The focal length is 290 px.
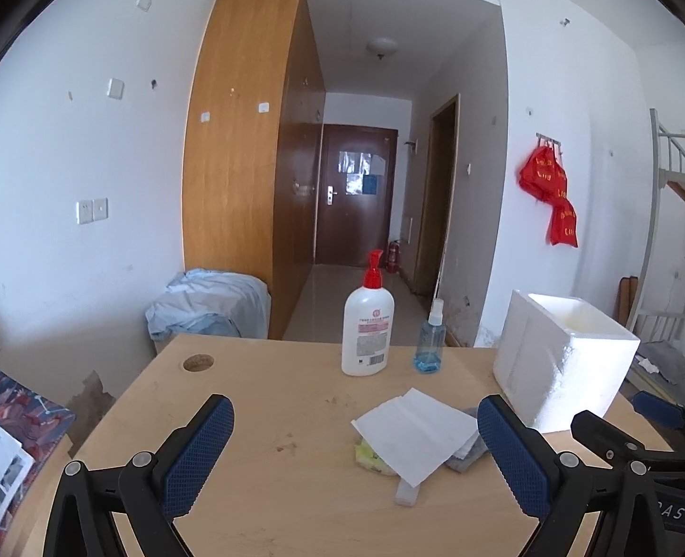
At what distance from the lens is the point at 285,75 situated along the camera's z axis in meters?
1.36

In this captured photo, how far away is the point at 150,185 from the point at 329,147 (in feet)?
9.89

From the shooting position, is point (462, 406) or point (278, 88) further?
point (278, 88)

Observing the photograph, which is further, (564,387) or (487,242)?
(487,242)

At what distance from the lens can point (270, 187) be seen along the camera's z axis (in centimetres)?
152.9

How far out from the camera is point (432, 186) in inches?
108.52

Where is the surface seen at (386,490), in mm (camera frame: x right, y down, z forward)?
(45, 220, 242)

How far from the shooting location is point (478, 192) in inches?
67.65

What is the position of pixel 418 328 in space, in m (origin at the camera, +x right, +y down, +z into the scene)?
(0.637, 0.412, 2.343)

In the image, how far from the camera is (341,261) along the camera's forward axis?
13.817 ft

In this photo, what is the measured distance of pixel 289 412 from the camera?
359 mm

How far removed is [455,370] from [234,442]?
0.39m

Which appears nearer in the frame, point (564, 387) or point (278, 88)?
point (564, 387)

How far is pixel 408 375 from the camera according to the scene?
45.9 cm

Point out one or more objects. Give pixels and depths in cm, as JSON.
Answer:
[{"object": "light wooden table", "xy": [277, 517], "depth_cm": 20.4}]

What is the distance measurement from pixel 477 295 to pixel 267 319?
1290 millimetres

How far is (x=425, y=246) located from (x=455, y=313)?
3.509 ft

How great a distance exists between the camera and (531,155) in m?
1.33
